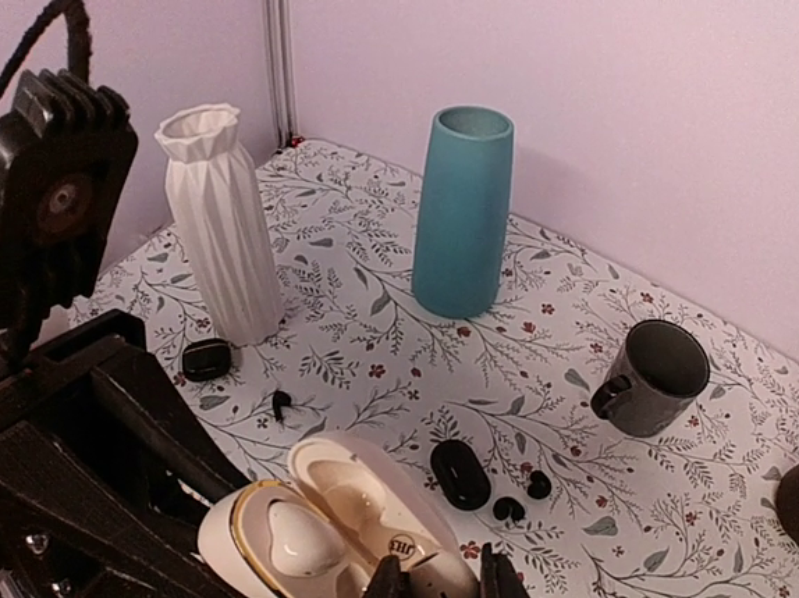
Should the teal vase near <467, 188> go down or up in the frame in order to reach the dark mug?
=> Down.
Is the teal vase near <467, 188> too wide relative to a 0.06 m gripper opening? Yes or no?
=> Yes.
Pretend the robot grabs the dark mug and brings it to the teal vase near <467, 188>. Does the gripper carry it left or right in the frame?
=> Left.
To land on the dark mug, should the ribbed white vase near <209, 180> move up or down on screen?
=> Down.
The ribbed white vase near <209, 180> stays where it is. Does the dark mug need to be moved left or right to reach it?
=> Left.
